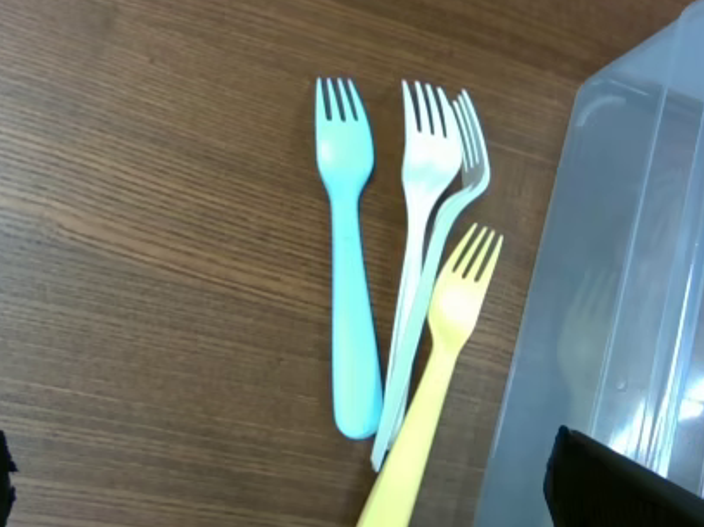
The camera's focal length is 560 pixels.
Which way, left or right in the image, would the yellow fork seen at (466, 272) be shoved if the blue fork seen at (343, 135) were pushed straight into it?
Right.
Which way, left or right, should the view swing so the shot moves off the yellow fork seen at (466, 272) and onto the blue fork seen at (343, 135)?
Left.
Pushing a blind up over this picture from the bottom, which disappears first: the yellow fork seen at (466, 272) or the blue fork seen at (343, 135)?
The yellow fork.
